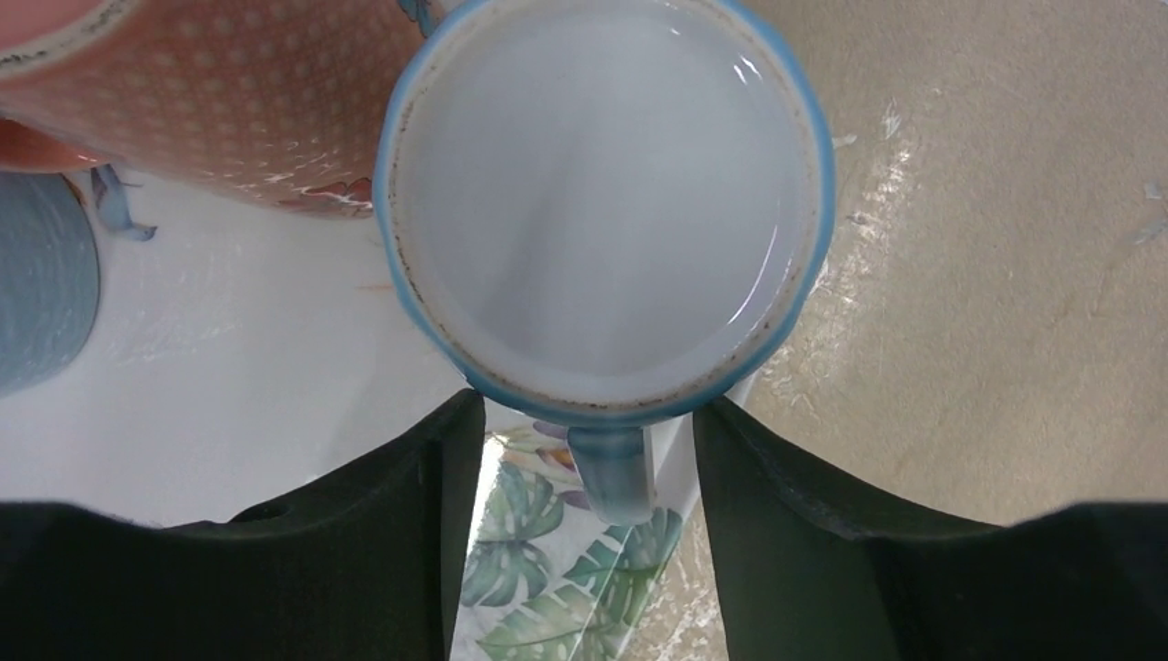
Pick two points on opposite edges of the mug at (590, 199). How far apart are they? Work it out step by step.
True span ≈ 7.6 cm
Opposite edges: (412, 63), (778, 343)
Apparent span = √((778 − 412)² + (343 − 63)²) = 461 px
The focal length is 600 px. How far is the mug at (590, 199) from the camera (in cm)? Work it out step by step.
Distance = focal length × true span / apparent span = 600 × 7.6 / 461 = 9.9 cm
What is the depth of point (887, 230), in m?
0.185
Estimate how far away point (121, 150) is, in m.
0.108
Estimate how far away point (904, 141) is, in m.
0.180
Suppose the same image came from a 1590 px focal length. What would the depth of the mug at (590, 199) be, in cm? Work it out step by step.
Distance = focal length × true span / apparent span = 1590 × 7.6 / 461 = 26.2 cm
